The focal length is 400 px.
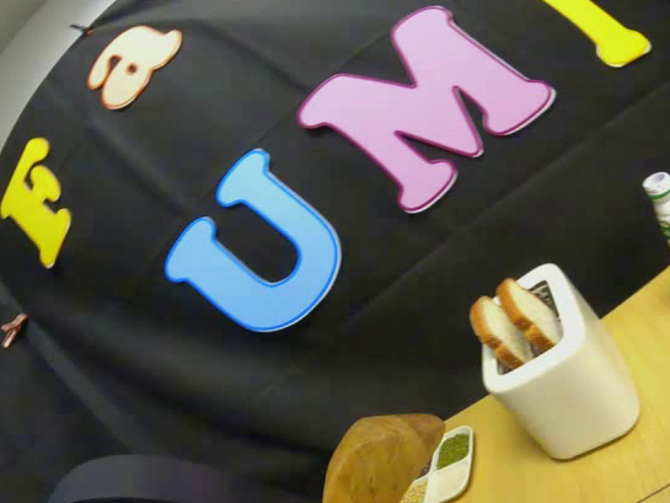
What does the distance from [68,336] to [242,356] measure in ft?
1.700

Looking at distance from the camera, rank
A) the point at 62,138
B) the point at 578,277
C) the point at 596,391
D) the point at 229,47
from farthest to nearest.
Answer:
the point at 62,138 > the point at 229,47 > the point at 578,277 > the point at 596,391

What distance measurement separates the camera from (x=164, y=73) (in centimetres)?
73.7

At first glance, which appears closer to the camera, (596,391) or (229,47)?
(596,391)

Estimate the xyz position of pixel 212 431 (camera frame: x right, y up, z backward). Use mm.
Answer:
(-300, -466, -813)

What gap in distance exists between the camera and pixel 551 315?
16.00 inches

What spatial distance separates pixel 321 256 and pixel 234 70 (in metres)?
0.465

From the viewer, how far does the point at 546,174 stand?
1.963 feet

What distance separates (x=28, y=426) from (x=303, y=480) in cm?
68.1

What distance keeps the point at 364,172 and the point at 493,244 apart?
0.259m

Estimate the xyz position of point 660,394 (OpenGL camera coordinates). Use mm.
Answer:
(384, -162, -318)

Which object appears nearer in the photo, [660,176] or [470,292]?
[660,176]

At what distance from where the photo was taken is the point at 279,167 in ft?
2.332

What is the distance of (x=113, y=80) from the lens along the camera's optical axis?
30.36 inches

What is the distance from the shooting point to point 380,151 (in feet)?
2.178

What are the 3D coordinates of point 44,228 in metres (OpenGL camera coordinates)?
(-0.763, 0.121, -0.850)

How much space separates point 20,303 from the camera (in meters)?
0.908

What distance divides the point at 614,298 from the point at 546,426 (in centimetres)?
38.8

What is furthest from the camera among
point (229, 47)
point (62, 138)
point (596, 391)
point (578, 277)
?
point (62, 138)

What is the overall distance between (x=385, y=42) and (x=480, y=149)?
0.282 metres

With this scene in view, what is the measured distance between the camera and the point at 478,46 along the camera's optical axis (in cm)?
58.7

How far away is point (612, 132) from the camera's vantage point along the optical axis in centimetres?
54.9

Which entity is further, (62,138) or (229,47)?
(62,138)
